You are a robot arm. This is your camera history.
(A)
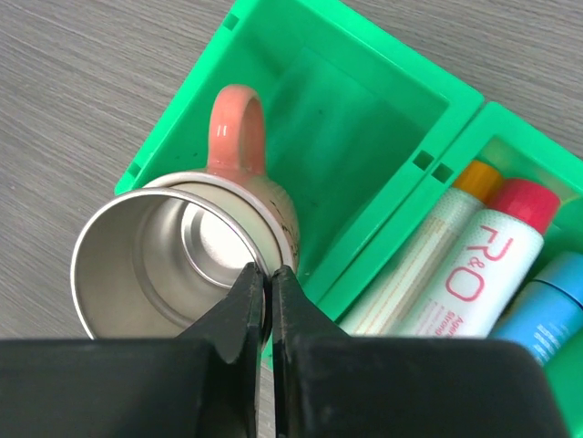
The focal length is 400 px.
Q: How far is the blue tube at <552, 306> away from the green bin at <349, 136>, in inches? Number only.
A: 5.6
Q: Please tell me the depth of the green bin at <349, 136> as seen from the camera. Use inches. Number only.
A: 10.0
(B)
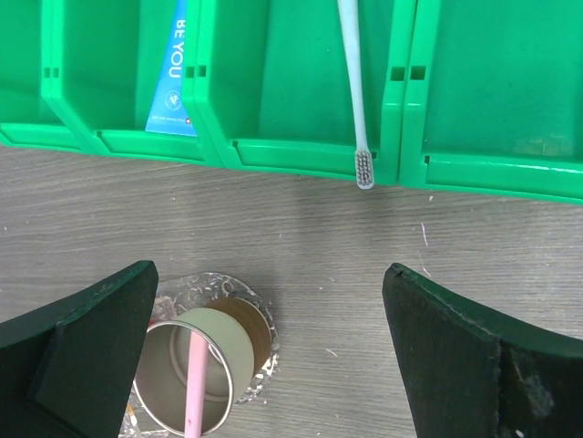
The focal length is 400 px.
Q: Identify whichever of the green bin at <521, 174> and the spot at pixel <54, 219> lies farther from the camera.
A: spot at pixel <54, 219>
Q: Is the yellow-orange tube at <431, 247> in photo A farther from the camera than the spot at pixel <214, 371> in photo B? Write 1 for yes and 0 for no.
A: 0
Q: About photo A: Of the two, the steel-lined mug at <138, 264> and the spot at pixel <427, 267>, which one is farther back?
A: spot at pixel <427, 267>
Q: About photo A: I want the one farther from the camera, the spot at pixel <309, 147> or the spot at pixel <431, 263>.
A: spot at pixel <309, 147>
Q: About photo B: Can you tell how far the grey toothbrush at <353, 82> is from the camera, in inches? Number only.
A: 9.6
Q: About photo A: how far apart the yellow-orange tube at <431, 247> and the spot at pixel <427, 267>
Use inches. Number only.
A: 0.4
